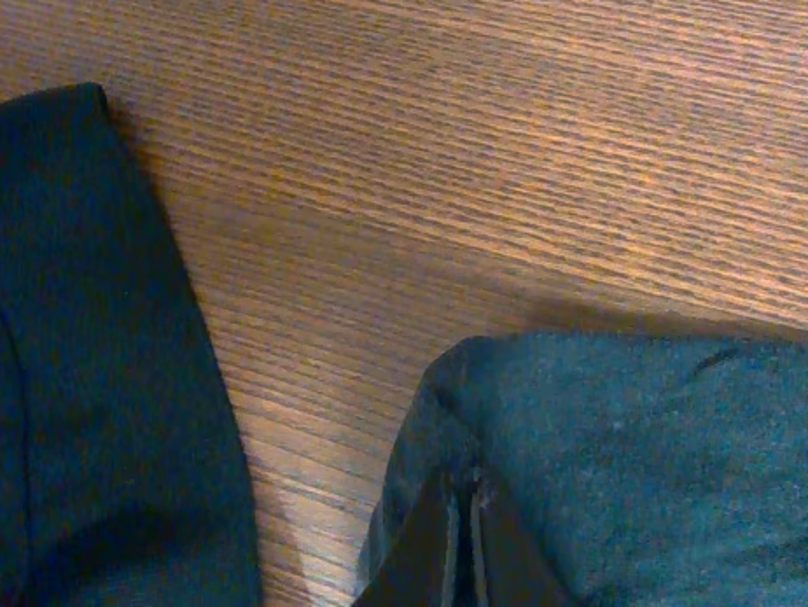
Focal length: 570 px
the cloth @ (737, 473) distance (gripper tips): 3 inches.
